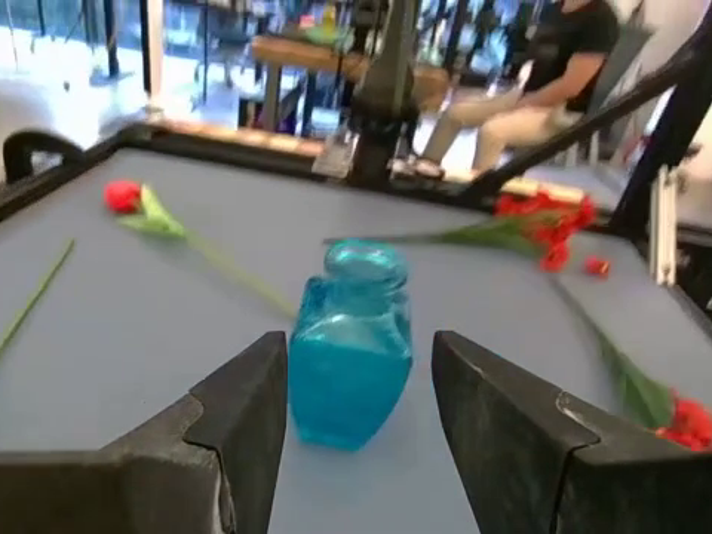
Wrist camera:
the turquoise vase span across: 6.4 cm
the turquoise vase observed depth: 25.3 cm
